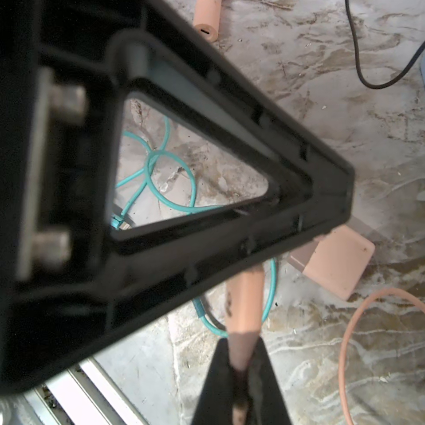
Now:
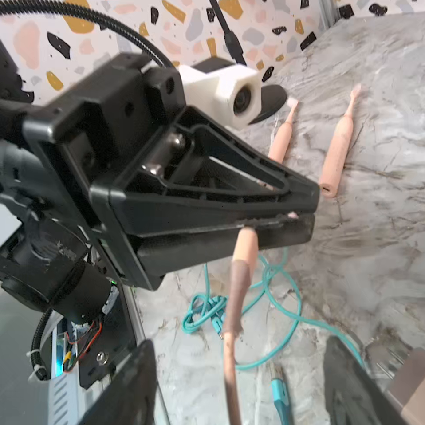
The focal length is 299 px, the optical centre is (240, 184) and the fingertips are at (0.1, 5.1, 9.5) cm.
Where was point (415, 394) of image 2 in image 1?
[315, 253]
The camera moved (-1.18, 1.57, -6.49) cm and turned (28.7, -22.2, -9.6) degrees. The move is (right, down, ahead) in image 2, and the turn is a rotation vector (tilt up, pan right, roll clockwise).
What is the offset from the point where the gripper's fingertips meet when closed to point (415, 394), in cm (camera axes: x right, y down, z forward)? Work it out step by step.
Match in image 1: (315, 253)
Lens distortion: small
With the camera's turn undone = (315, 253) rotated by (-28.7, 22.2, 9.6) degrees = (483, 536)
Shift in y = 536 - 394 = 142 px
Pixels from centre = 536 - 184 = 352 px
Depth = (focal length * move down - pixels from centre * move ahead) / shift = (299 * 1.57 - 352 * (-6.49)) / 142 = (469.43 - (-2284.48)) / 142 = 2753.91 / 142 = 19.4 cm
Right of the camera: about 11.4 cm
Down from the camera: about 12.8 cm
Offset = (right, down, depth) - fingertips = (11.4, 12.8, 19.4) - (0.1, 5.1, 9.5) = (11.3, 7.7, 9.9) cm
Between the fingers? no
